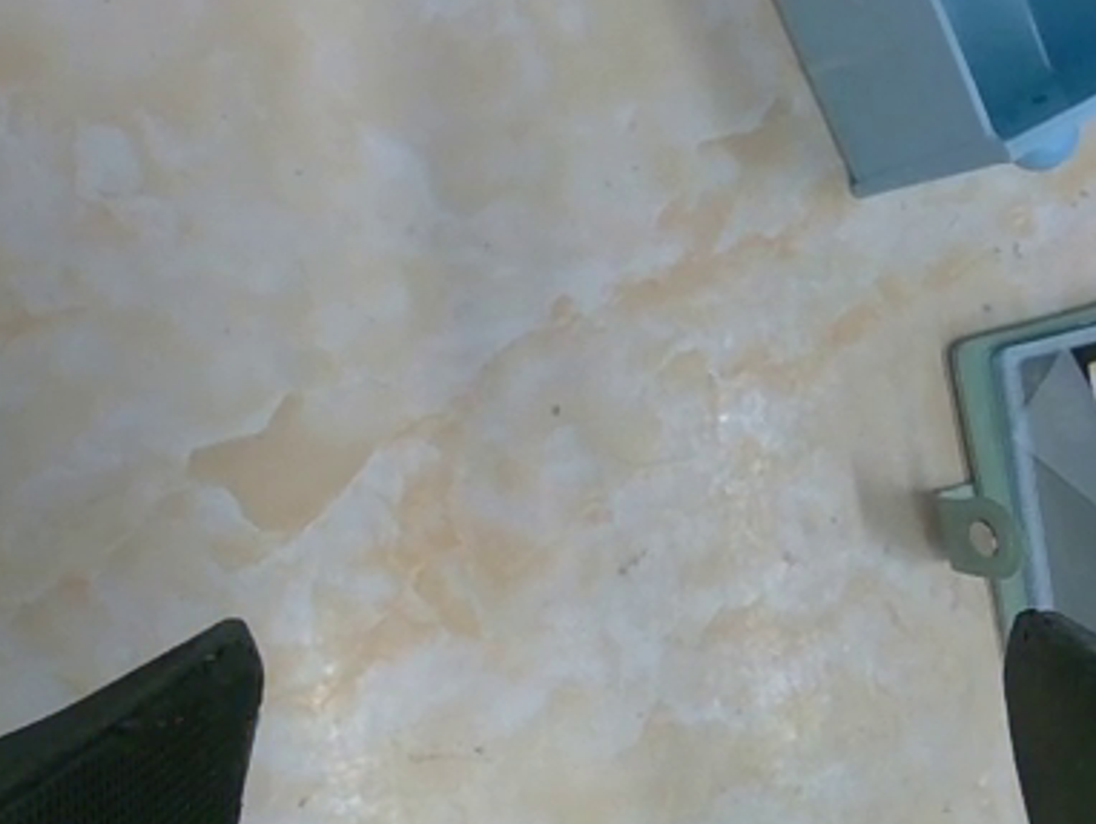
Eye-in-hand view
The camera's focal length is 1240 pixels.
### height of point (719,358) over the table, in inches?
0.0

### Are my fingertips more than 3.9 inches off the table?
Yes.

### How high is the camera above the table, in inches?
12.2

